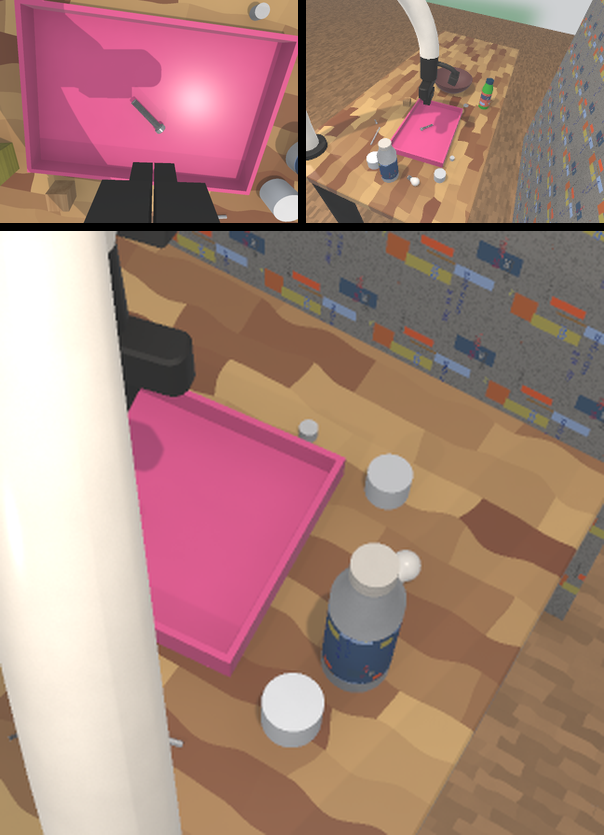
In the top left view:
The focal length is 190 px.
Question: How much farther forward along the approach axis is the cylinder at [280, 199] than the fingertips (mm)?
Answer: 98 millimetres.

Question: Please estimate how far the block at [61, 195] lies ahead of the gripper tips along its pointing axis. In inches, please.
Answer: About 3.6 inches.

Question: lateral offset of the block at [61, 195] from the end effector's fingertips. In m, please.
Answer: Something like 0.113 metres left.

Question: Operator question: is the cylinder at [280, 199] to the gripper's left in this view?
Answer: no

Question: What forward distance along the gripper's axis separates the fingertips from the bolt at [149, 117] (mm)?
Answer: Around 110 millimetres to go.

